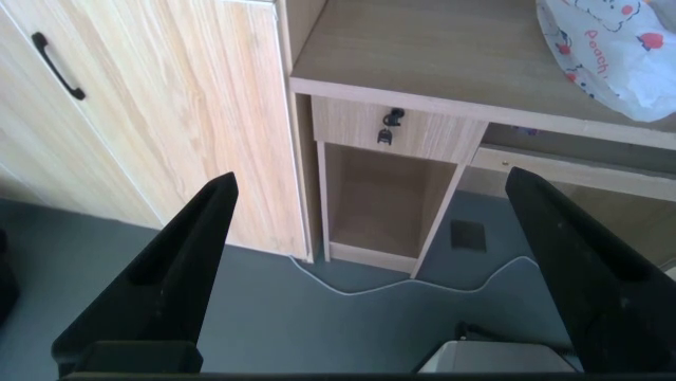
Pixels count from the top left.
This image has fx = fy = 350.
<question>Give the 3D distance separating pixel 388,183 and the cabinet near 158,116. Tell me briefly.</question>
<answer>Somewhere around 25 in.</answer>
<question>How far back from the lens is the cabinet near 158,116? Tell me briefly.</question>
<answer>Approximately 24 in.</answer>
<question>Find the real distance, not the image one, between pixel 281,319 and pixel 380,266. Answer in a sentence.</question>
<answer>The distance is about 12 in.</answer>
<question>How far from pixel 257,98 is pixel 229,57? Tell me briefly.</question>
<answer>Estimated: 3 in.</answer>
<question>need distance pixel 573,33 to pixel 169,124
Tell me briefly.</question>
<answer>roughly 26 in</answer>
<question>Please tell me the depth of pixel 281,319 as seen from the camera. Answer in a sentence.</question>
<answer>It's about 36 in away.</answer>
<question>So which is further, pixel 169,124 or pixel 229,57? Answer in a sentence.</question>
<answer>Pixel 169,124 is the farther one.</answer>
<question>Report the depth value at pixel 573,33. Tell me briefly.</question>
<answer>19 in.</answer>
